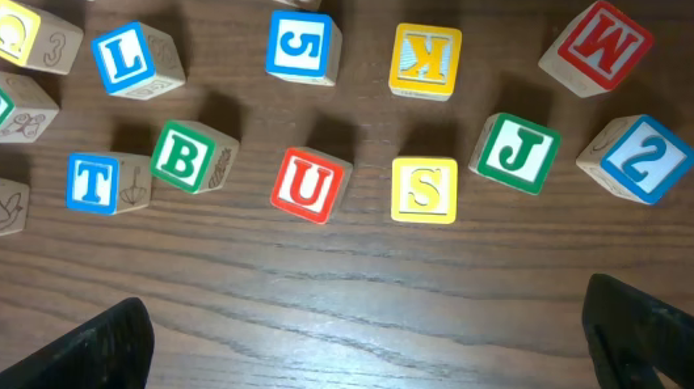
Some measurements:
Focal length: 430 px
If the photo is rotated 90 degrees clockwise, which ends up farther left: the yellow-topped end cube seen at (12, 26) or the yellow cube seen at (424, 197)?
=> the yellow cube
If a card slides sideways across the lens and the green-topped cube seen at (517, 147) is still visible after the yellow-topped end cube seen at (12, 26) is hidden, which side did the card come from, left or right?
=> left
From the camera's view, which of right or left makes the statement 'the yellow-topped end cube seen at (12, 26) lies to the ___ of the yellow cube seen at (424, 197)' true?
=> left
If this photo were printed and then turned round through a half circle, which side would the green-topped cube seen at (517, 147) be on, right or left?
=> left
